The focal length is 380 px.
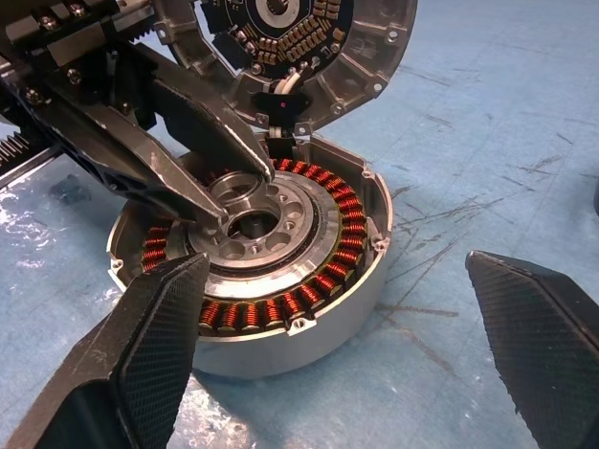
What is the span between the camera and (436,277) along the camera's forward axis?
5.71 inches

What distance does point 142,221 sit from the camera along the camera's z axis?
13.9 centimetres

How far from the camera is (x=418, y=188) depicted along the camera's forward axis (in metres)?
0.179

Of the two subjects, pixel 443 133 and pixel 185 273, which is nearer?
pixel 185 273

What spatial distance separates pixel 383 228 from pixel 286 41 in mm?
77

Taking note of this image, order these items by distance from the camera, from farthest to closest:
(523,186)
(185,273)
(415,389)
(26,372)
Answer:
(523,186) > (26,372) > (415,389) > (185,273)

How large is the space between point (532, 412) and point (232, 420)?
0.274 ft

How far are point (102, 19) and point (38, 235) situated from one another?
119 millimetres

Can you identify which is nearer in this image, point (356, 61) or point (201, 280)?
point (201, 280)

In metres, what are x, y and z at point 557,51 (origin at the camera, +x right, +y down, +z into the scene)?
(0.167, -0.112, 0.246)

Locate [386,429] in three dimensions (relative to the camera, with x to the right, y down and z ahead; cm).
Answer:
(2.6, 6.0, 11.2)

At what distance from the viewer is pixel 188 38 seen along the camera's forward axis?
0.468 ft

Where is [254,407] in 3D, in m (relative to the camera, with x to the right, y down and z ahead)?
(-0.014, 0.058, 0.120)

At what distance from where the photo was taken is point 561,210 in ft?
0.516

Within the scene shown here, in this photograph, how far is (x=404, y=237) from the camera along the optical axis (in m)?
0.160

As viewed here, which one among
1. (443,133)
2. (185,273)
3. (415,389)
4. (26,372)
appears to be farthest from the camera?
(443,133)

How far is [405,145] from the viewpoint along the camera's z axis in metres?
0.202

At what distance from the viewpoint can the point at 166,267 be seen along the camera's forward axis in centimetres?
8.5

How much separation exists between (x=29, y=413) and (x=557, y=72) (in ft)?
0.945

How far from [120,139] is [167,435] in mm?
82

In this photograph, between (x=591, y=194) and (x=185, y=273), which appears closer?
(x=185, y=273)

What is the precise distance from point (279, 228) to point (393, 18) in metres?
0.078

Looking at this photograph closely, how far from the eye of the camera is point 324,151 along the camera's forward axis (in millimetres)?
155
